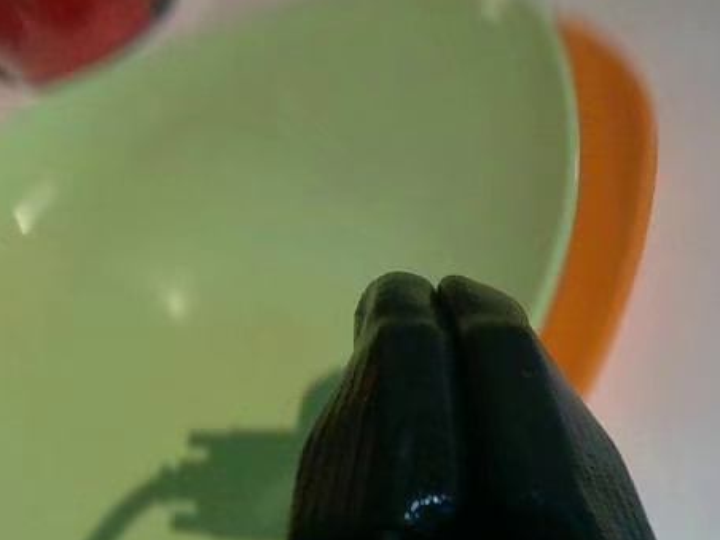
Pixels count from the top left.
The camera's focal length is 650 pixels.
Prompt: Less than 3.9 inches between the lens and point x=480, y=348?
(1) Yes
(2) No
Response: 1

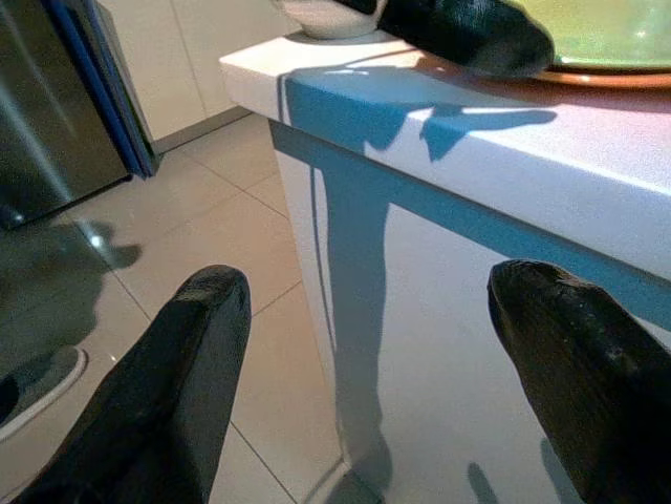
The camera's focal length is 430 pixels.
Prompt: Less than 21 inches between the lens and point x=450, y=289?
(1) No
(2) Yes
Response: 2

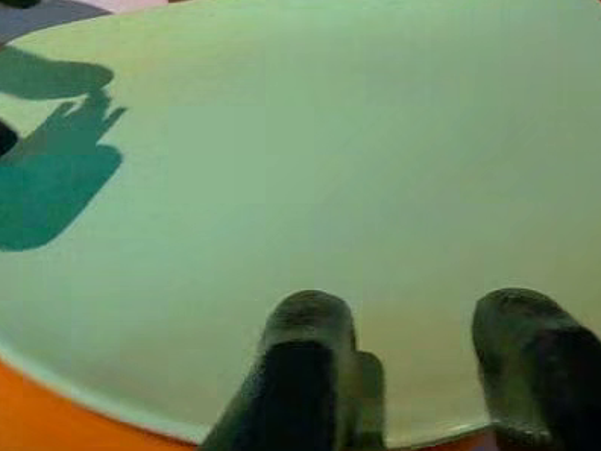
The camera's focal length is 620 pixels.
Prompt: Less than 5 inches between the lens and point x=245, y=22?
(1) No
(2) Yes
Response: 1

